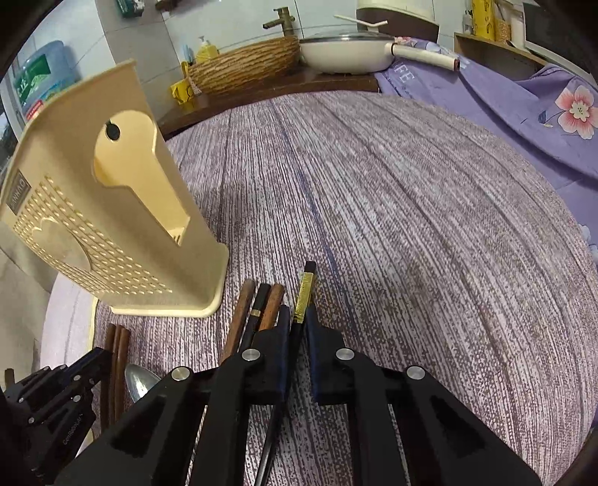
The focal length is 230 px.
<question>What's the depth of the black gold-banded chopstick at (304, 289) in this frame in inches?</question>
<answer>5.3</answer>
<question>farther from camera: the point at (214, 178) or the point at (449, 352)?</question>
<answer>point at (214, 178)</answer>
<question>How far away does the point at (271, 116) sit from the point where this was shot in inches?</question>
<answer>13.6</answer>
